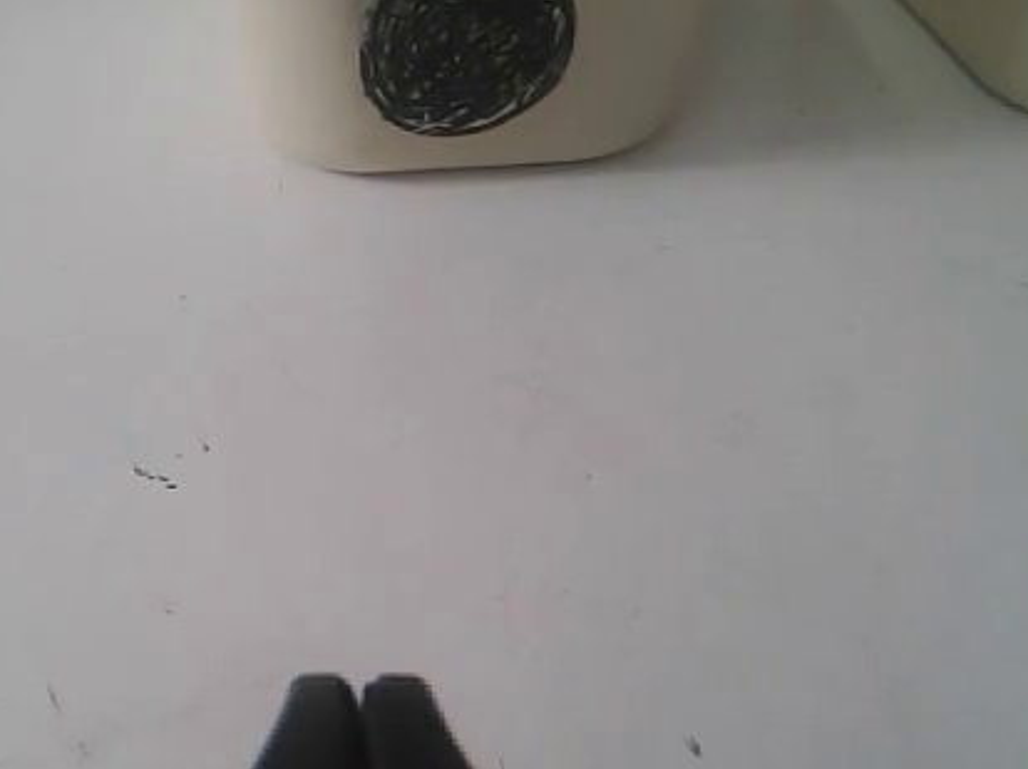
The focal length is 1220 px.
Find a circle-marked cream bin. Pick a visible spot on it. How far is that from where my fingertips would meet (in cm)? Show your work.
Where the fingertips would meet: at (358, 764), depth ≈ 12.0 cm
Circle-marked cream bin: at (475, 33), depth ≈ 38.3 cm
Ahead = object depth − fingertip depth = 38.3 − 12.0 = 26.3 cm
Right of the fingertips ≈ 4.0 cm
Down from the fingertips ≈ -15.8 cm
Straight-line distance = √(ahead² + right² + down²) = √(26.3² + 4.0² + (-15.8)²) = 30.9 cm
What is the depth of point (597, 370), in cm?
35.0
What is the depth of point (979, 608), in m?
0.282
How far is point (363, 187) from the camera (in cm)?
42.6
